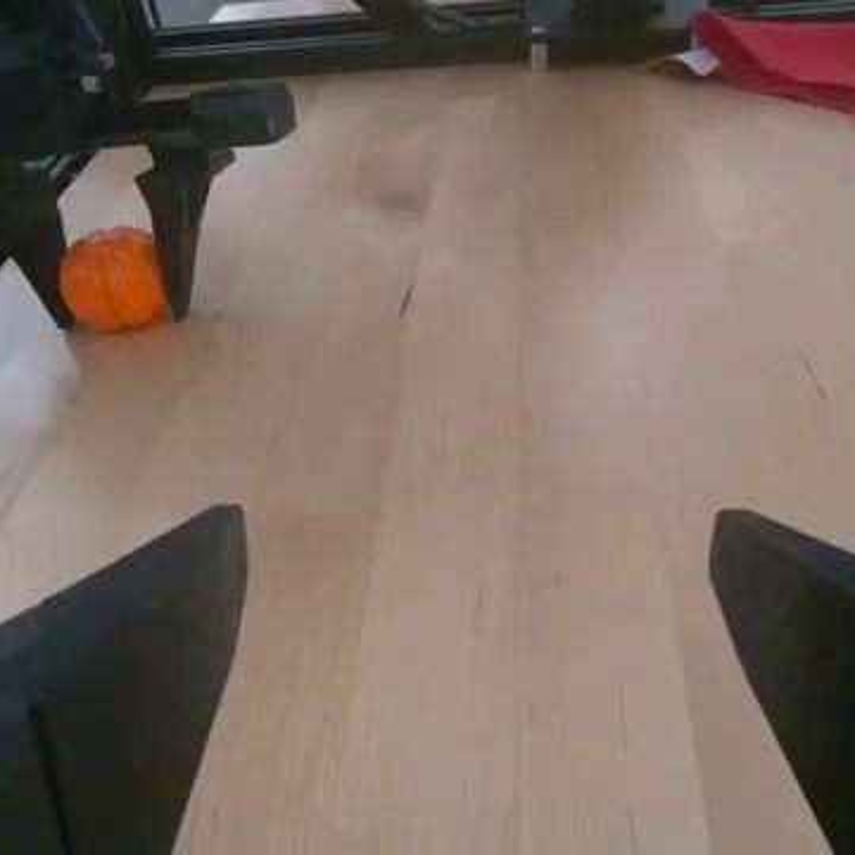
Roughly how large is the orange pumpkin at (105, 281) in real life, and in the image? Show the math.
Actual span ≈ 4.5 cm
Edges: (63, 290), (161, 270)
Span in pixels = √((161 - 63)² + (290 - 270)²) = 100 px
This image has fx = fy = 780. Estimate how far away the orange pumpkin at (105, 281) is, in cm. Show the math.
Depth = focal length · actual span / span in pixels = 780 · 4.5 / 100 = 35.1 cm
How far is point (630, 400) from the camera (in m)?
0.297
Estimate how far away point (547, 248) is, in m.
0.377
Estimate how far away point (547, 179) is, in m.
0.425
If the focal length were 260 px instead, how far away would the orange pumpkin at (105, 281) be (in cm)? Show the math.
Depth = focal length · actual span / span in pixels = 260 · 4.5 / 100 = 11.7 cm
